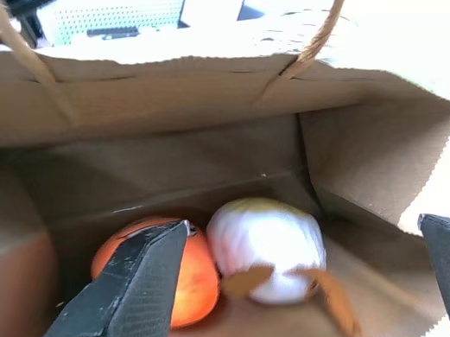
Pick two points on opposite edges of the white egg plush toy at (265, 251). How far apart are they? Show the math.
True size ~ 6.9 cm
Opposite edges: (212, 251), (325, 251)
Size in the image = 325 - 212 = 113 px
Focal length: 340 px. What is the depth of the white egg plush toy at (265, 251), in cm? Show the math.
Depth = focal length * true size / size in the image = 340 * 6.9 / 113 = 20.8 cm
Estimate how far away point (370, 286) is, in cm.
20.6
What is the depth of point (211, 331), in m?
0.190
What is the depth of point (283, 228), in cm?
20.4
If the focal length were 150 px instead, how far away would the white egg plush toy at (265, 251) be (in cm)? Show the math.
Depth = focal length * true size / size in the image = 150 * 6.9 / 113 = 9.2 cm
